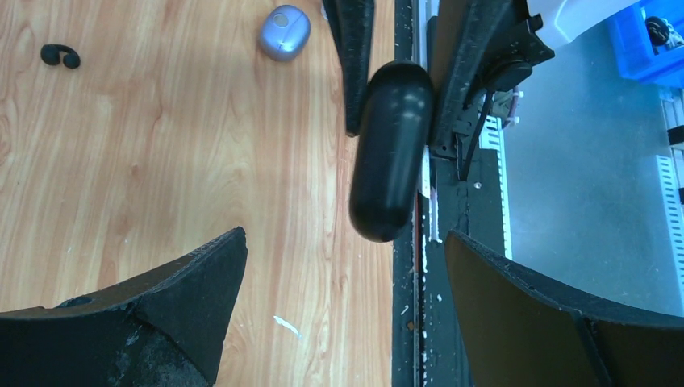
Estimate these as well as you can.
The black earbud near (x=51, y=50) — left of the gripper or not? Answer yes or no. yes
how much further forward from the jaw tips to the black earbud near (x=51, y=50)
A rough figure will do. 0.20 metres
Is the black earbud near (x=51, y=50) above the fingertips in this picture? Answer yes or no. yes
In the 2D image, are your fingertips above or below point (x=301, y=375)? above
